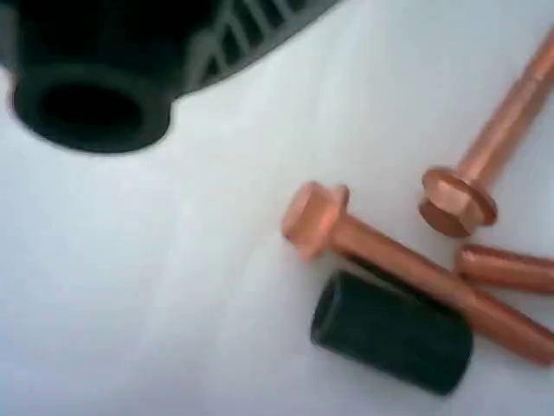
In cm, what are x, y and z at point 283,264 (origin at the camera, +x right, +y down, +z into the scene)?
(-0.2, 3.3, 22.6)

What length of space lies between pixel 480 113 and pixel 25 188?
259 millimetres

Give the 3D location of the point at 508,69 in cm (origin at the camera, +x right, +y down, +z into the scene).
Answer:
(12.4, -7.7, 21.9)

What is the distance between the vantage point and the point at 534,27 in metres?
0.22

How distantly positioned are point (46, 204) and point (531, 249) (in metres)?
0.28

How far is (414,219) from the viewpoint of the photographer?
22.5cm

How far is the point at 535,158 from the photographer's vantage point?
224mm

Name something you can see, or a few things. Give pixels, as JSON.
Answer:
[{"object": "loose sleeve", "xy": [391, 333]}, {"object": "flanged bolt", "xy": [407, 273]}]

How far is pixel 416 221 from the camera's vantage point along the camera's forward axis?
225mm

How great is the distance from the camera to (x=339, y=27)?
0.21 meters

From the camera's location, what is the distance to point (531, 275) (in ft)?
0.71

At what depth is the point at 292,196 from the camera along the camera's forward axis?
22.1 centimetres

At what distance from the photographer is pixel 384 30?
21.5 cm
